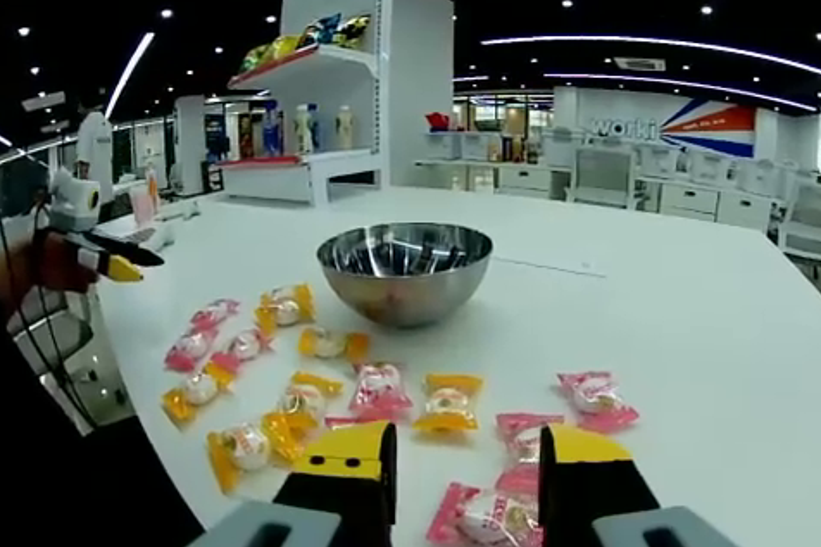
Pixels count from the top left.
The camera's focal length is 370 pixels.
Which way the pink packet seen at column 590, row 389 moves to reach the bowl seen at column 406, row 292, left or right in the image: left.
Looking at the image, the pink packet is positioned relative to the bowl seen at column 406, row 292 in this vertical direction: down.
